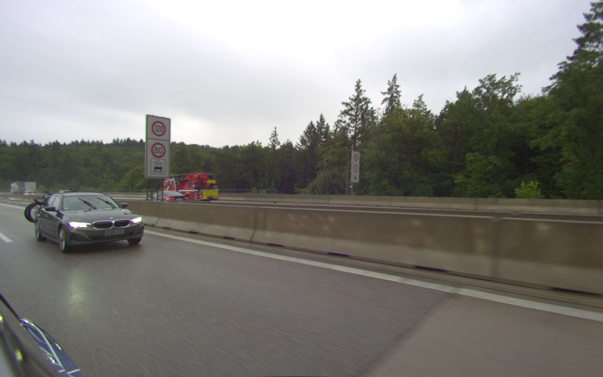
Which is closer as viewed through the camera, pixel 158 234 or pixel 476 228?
pixel 476 228

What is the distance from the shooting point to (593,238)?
174 inches

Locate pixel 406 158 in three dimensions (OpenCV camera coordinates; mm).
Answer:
(20330, -5166, 58087)

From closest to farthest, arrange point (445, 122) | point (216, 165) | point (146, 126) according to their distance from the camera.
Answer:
1. point (146, 126)
2. point (445, 122)
3. point (216, 165)

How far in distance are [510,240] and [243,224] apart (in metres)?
6.68

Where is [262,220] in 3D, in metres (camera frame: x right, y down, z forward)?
(-0.96, 0.92, 8.86)

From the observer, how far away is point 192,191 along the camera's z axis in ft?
114

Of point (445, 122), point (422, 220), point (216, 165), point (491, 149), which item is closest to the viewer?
point (422, 220)

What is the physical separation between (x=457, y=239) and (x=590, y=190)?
3917cm

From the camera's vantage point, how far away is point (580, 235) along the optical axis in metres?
4.52

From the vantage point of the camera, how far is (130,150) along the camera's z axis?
47.8 ft

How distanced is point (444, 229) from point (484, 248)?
26.7 inches

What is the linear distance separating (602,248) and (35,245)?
12.7 m

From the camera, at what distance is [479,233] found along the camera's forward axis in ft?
17.5

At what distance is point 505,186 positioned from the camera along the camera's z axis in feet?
158

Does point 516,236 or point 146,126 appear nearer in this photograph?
point 516,236

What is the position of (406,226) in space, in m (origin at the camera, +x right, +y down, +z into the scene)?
(2.16, 0.74, 6.16)

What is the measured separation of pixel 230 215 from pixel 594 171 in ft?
133

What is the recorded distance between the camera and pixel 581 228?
453 cm

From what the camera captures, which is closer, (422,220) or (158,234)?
(422,220)

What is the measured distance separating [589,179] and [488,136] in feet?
52.5

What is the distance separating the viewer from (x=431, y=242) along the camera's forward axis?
5894mm

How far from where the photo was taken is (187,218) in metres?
11.5
